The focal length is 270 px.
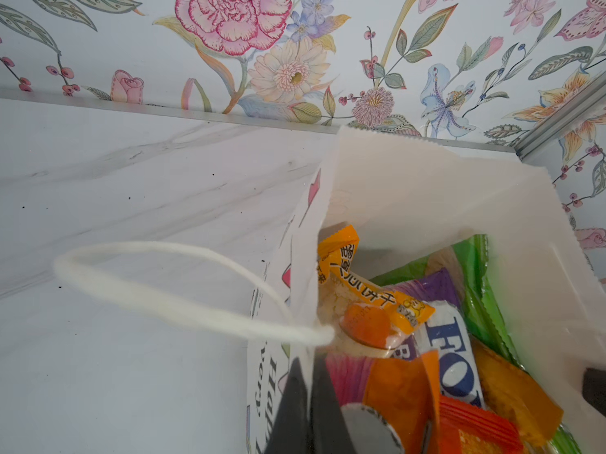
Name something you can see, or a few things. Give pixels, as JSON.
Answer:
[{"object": "paper bag", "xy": [430, 183]}]

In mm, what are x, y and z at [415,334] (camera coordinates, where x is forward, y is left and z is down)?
(170, -70, 62)

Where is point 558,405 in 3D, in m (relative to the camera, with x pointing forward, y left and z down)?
(0.141, -0.132, 0.086)

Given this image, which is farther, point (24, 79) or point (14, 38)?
point (24, 79)

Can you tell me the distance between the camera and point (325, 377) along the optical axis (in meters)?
0.084

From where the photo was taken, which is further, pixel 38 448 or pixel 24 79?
pixel 24 79

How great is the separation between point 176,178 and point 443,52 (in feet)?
1.678

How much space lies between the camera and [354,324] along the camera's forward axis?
170 millimetres

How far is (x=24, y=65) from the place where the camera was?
0.407 meters

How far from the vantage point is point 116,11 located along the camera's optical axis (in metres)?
0.369

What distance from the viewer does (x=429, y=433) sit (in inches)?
5.30

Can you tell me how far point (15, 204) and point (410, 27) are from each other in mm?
614

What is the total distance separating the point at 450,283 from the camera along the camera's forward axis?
0.187 metres

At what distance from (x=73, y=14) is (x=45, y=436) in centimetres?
46.3

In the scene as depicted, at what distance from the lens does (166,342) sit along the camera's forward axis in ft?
1.052

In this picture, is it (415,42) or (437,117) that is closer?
(415,42)

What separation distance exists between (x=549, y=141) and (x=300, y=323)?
0.886 metres

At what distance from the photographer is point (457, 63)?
20.13 inches
